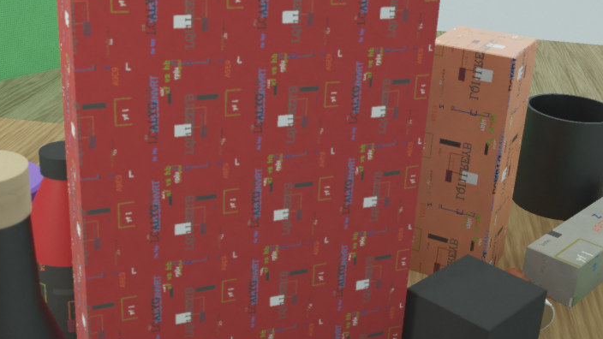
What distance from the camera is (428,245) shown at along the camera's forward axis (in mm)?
675

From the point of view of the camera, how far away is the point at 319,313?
0.496 m

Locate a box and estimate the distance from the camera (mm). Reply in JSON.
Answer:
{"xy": [594, 243], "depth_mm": 672}

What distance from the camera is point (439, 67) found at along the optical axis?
0.619 m

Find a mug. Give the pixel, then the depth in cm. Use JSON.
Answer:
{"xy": [564, 154], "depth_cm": 76.8}

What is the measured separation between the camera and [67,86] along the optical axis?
1.347 ft

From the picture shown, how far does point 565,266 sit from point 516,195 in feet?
0.603

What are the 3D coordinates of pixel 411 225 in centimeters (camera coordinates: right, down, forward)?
(6.6, 3.4, 49.7)

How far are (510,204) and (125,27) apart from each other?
1.373 ft

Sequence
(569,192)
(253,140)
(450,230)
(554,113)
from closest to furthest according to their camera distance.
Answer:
(253,140) < (450,230) < (569,192) < (554,113)

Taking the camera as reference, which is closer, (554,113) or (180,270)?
(180,270)

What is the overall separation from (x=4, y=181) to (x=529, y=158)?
60.9cm

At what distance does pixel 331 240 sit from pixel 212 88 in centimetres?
12.1

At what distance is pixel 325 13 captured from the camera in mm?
420

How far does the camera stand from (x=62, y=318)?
0.505 metres

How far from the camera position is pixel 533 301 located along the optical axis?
0.525 m

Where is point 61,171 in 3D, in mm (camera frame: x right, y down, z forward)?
(-138, 1, 479)

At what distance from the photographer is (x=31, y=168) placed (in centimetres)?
55.6

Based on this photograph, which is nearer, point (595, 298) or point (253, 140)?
point (253, 140)
